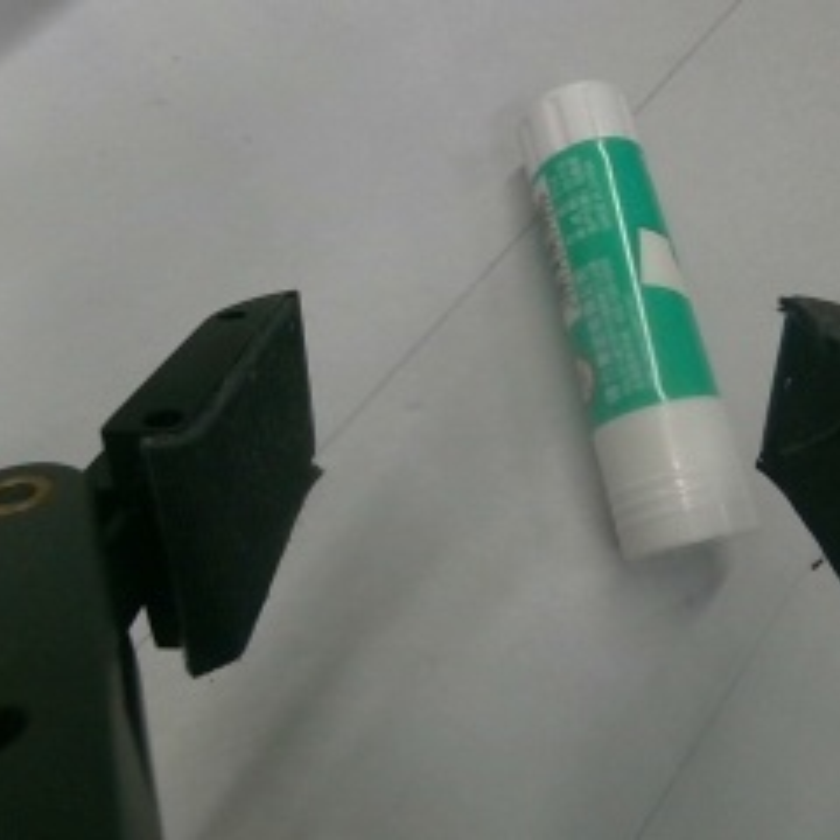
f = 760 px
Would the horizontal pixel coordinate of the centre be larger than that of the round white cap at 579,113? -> No
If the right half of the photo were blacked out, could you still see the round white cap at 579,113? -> No
